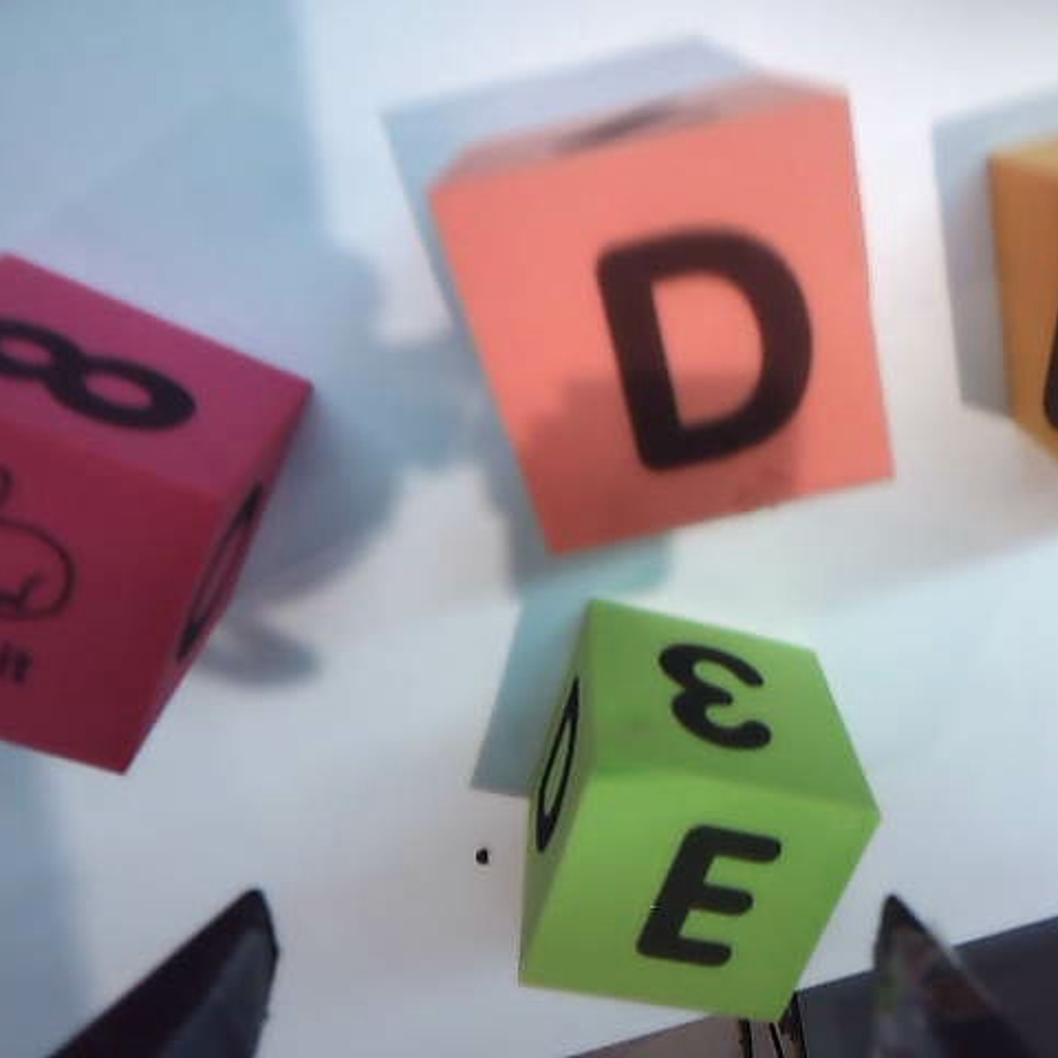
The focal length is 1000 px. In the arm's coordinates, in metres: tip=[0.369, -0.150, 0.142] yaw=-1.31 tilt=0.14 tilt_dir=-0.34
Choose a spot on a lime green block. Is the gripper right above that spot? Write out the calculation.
Lime green block: pixel (702, 814)
Going straight down, the gripper lands at: (580, 523)
Error right in the image ~ 0.019 m
Error up in the image ~ -0.032 m
Image right, in the arm's axes = (cos(yaw), sin(yaw)) = (cos(-1.31), sin(-1.31)) = (0.258, -0.966)
Image up, in the arm's axes = (-sin(yaw), cos(yaw)) = (0.966, 0.258)
Move = error right * image right + error up * image up = 0.019 * (0.258, -0.966) + (-0.032) * (0.966, 0.258) = (-0.026, -0.027) m
Target = tip + move = (0.369, -0.150) + (-0.026, -0.027) = (0.343, -0.177) m
Distance to move = sqrt((-0.026)**2 + (-0.027)**2) = 0.037 m
Lined up (within 0.02 m)? 0.037 >= 0.02, so no
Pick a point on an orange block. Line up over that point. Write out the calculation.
Orange block: pixel (657, 263)
Going straight down, the gripper lands at: (580, 523)
Error right in the image ~ 0.011 m
Error up in the image ~ 0.055 m
Image right, in the arm's axes = (cos(yaw), sin(yaw)) = (cos(-1.31), sin(-1.31)) = (0.258, -0.966)
Image up, in the arm's axes = (-sin(yaw), cos(yaw)) = (0.966, 0.258)
Move = error right * image right + error up * image up = 0.011 * (0.258, -0.966) + 0.055 * (0.966, 0.258) = (0.056, 0.004) m
Target = tip + move = (0.369, -0.150) + (0.056, 0.004) = (0.425, -0.146) m
Distance to move = sqrt(0.056**2 + 0.004**2) = 0.056 m
Lined up before moving (within 0.02 m)? 0.056 >= 0.02, so no
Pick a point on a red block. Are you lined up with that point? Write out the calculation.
Red block: pixel (117, 441)
Going straight down, the gripper lands at: (580, 523)
Error right in the image ~ -0.059 m
Error up in the image ~ 0.030 m
Image right, in the arm's axes = (cos(yaw), sin(yaw)) = (cos(-1.31), sin(-1.31)) = (0.258, -0.966)
Image up, in the arm's axes = (-sin(yaw), cos(yaw)) = (0.966, 0.258)
Move = error right * image right + error up * image up = -0.059 * (0.258, -0.966) + 0.030 * (0.966, 0.258) = (0.014, 0.065) m
Target = tip + move = (0.369, -0.150) + (0.014, 0.065) = (0.383, -0.085) m
Distance to move = sqrt(0.014**2 + 0.065**2) = 0.066 m
Lined up (within 0.02 m)? 0.066 >= 0.02, so no
